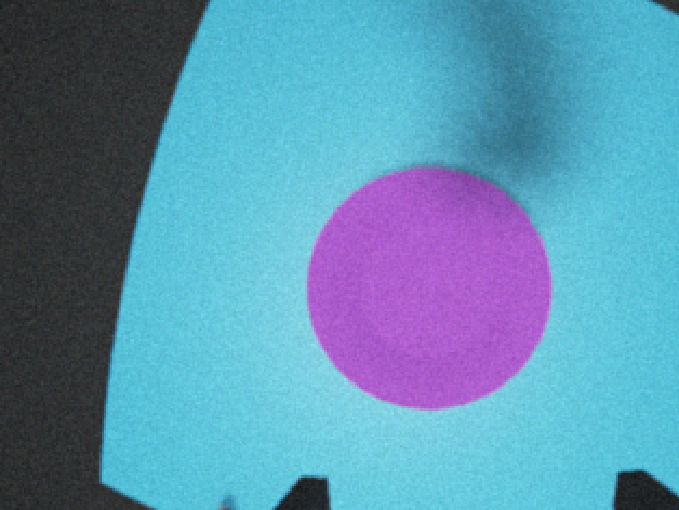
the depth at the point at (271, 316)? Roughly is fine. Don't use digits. Four hundred twenty-seven millimetres.
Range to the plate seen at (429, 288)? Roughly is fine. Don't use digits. Three hundred ninety-seven millimetres.
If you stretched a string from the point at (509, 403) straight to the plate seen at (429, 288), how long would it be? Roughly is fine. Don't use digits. One hundred eighteen millimetres.
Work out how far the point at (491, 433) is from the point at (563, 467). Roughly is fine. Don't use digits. Seventy-five millimetres.
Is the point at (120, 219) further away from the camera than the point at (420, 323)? Yes.
